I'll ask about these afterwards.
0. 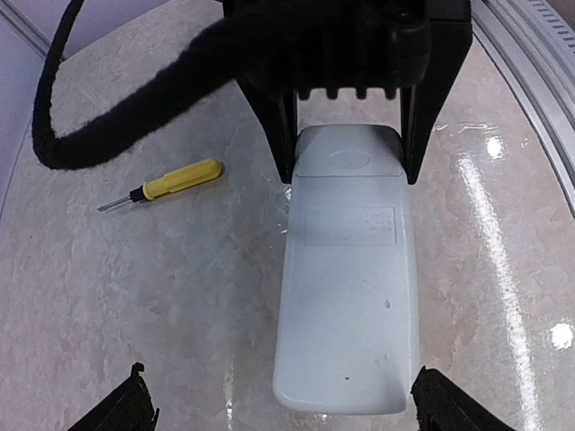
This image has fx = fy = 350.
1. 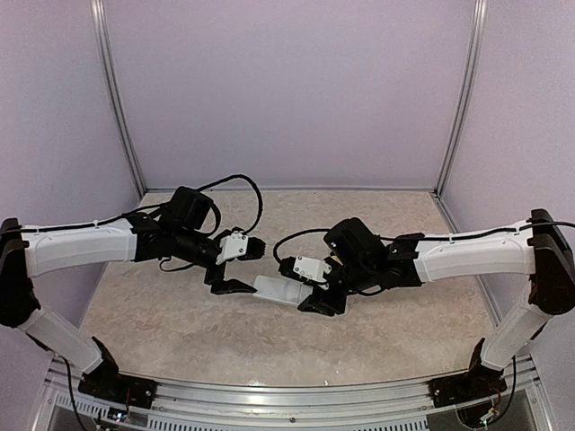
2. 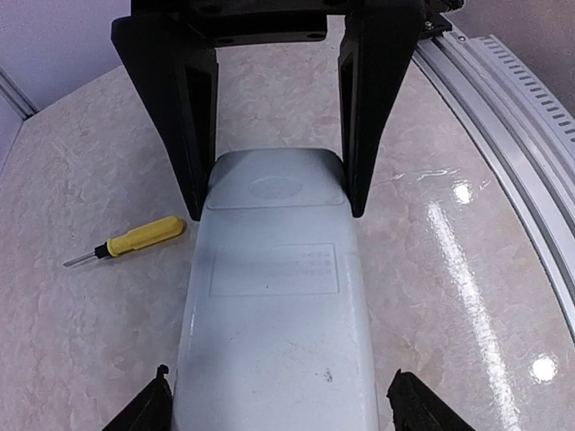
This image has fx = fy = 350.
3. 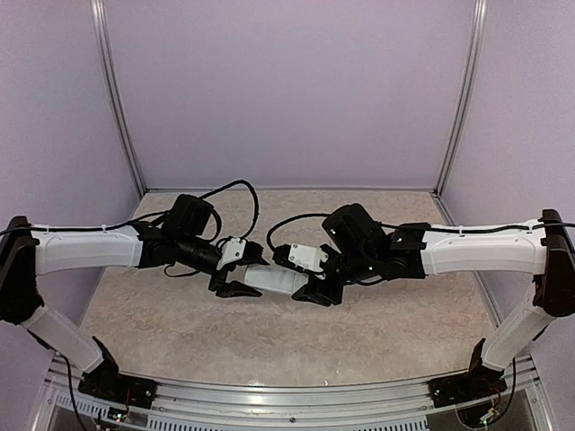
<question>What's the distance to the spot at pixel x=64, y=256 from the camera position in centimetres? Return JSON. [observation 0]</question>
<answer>{"answer_cm": 35.2}</answer>
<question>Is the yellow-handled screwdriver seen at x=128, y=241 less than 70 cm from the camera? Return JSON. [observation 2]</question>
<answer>{"answer": true}</answer>
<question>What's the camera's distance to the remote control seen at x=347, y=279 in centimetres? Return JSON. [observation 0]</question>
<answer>{"answer_cm": 13.3}</answer>
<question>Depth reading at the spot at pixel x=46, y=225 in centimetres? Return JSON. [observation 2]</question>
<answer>{"answer_cm": 38.8}</answer>
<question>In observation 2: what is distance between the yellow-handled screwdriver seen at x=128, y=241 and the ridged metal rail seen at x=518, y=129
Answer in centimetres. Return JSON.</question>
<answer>{"answer_cm": 39.2}</answer>
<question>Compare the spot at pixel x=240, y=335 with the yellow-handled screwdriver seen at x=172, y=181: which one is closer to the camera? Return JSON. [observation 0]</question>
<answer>{"answer": "spot at pixel x=240, y=335"}</answer>
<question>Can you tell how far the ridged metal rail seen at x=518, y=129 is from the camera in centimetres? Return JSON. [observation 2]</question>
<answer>{"answer_cm": 28.6}</answer>
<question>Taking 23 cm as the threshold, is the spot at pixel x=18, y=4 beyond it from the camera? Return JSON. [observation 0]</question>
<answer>{"answer": true}</answer>
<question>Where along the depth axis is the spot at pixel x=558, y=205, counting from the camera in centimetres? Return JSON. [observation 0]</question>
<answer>{"answer_cm": 21.9}</answer>
